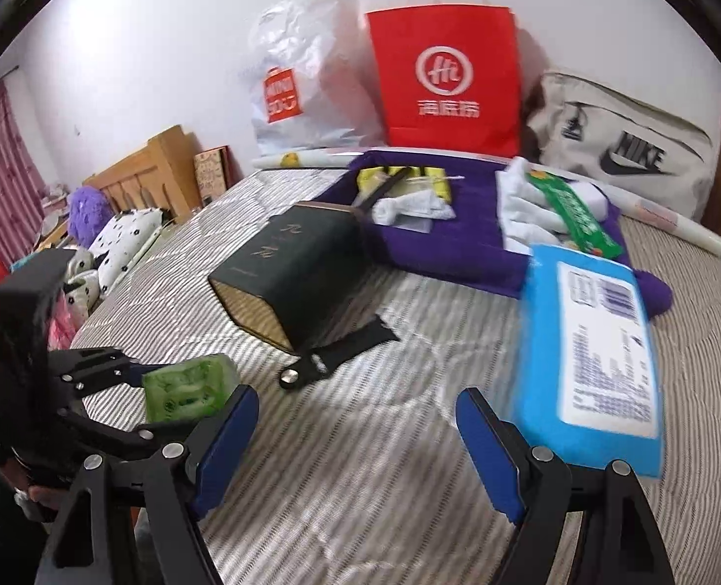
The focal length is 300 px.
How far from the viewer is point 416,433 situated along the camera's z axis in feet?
0.56

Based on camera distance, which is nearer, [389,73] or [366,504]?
[366,504]

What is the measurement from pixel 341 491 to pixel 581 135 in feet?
1.66

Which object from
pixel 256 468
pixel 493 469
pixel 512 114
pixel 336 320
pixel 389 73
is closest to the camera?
pixel 493 469

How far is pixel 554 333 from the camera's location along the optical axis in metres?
0.14

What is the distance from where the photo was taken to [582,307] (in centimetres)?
14.3

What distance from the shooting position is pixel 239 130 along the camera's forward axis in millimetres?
729

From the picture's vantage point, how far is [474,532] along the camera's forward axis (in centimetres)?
12.0

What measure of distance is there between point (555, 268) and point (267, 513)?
0.24 m

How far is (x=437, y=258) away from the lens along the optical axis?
9.75 inches

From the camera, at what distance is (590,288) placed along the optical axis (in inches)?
5.99

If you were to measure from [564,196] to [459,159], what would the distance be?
0.17m

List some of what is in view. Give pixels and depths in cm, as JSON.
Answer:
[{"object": "blue tissue pack", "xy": [592, 349], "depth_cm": 12.3}, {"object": "dark box", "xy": [296, 275], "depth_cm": 20.4}]

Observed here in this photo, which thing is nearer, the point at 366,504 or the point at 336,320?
the point at 366,504

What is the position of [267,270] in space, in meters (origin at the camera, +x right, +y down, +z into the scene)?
(-0.065, -0.016, 0.205)

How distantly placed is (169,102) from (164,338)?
94.9cm

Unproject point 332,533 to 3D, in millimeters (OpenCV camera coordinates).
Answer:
(-15, 135, 131)

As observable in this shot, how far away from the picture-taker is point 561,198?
24.6 centimetres
